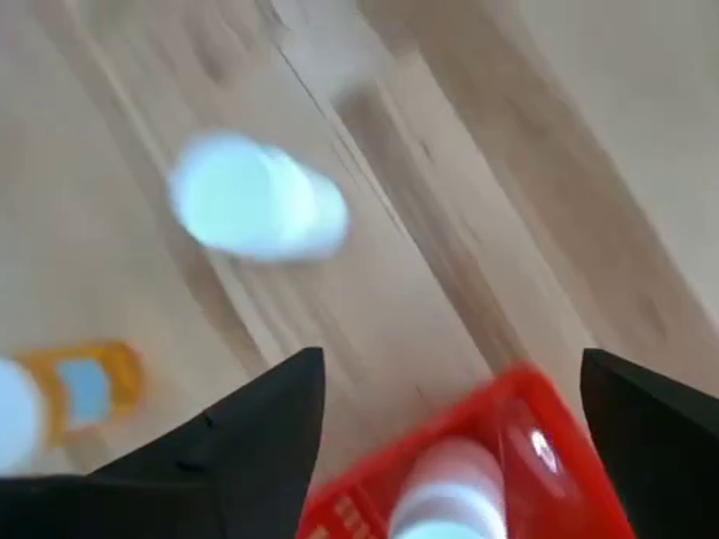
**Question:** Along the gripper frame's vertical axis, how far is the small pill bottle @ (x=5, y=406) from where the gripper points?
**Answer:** Down 0.052m

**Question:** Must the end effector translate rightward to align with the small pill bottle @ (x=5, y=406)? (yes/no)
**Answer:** No

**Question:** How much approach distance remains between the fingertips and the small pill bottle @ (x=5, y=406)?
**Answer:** 0.060m

